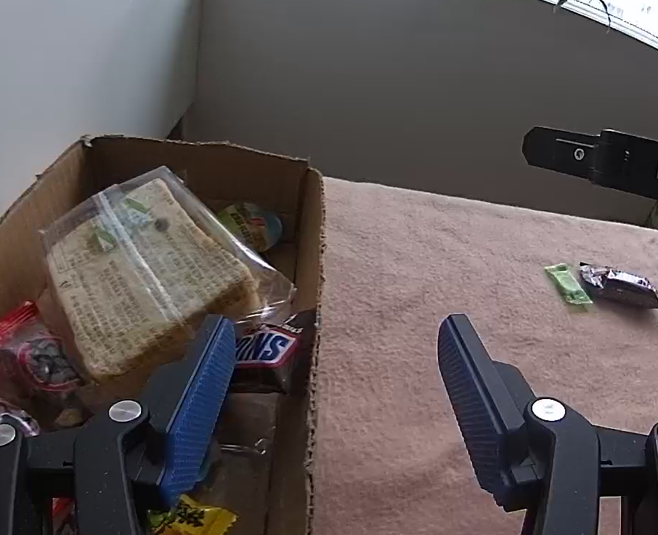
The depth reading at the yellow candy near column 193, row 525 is 15.0 centimeters.
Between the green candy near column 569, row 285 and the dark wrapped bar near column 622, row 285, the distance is 5.1 centimeters.
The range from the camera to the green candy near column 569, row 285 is 32.5 centimeters.
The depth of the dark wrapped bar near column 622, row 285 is 31.6 centimeters.
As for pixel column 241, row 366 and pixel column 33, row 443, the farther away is pixel column 241, row 366.
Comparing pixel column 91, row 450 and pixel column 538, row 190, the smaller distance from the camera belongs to pixel column 91, row 450.
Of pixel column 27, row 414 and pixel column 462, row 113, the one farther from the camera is pixel column 462, row 113.
